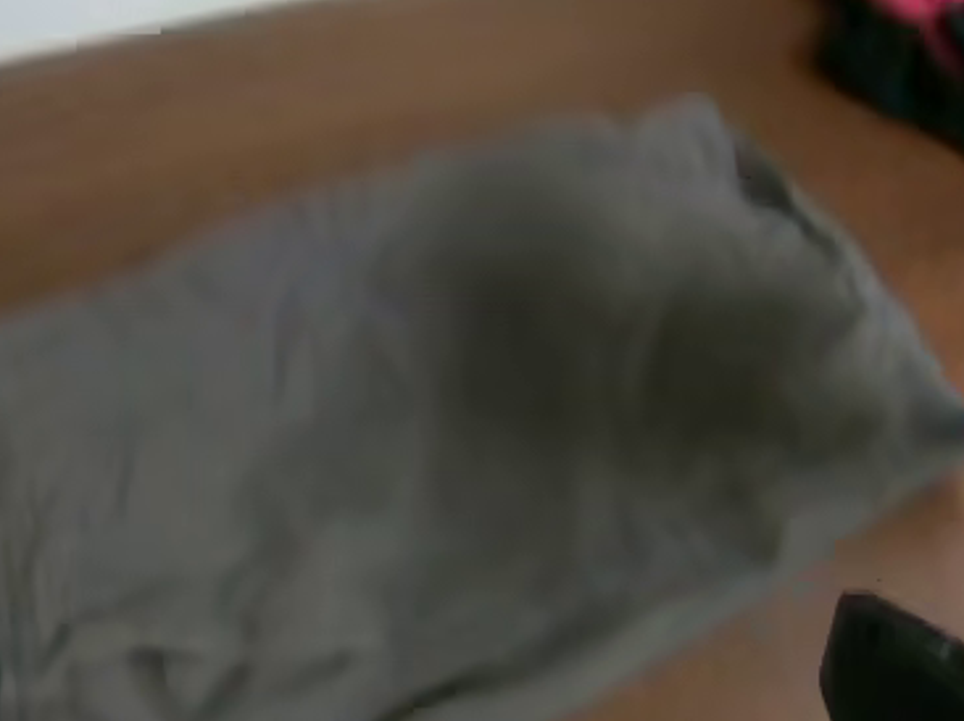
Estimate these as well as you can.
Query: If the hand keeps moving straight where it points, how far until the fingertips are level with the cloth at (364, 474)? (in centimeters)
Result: 24.1
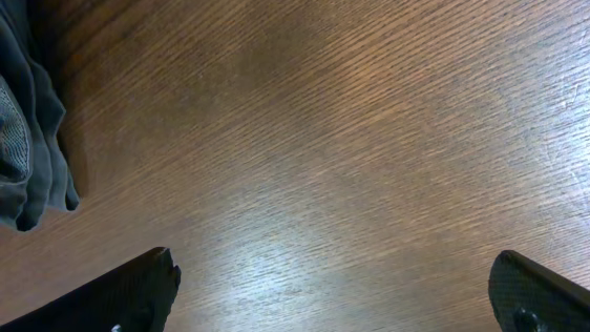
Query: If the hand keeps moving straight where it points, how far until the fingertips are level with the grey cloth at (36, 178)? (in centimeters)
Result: 11.5
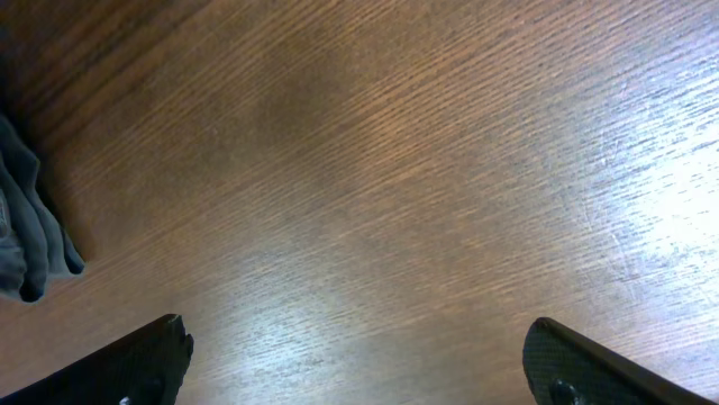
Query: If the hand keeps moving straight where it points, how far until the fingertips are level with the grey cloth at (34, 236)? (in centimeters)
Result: 11.7
